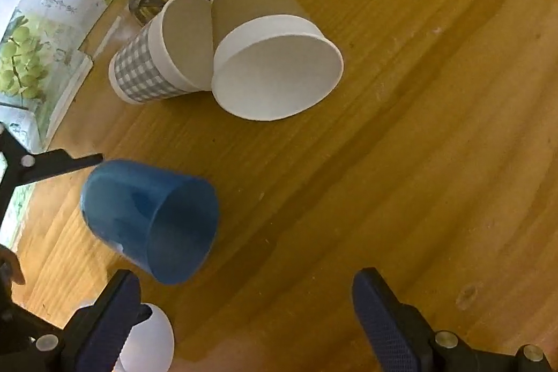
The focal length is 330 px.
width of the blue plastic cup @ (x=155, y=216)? 62 millimeters
